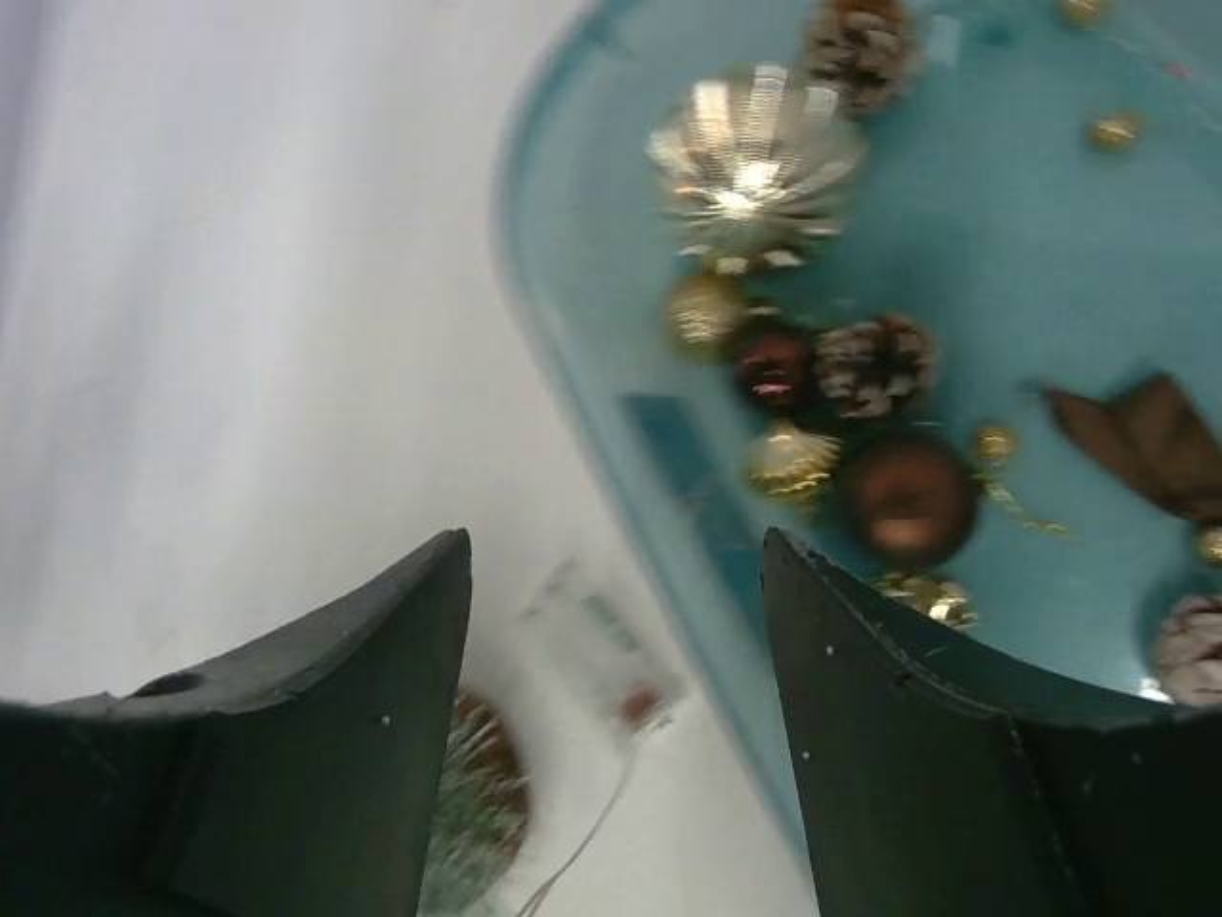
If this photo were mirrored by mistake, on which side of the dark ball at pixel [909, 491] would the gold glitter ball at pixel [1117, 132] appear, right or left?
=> Left
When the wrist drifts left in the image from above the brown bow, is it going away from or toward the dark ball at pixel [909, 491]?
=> Toward
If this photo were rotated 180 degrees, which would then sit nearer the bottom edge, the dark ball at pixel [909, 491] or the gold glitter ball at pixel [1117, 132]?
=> The gold glitter ball
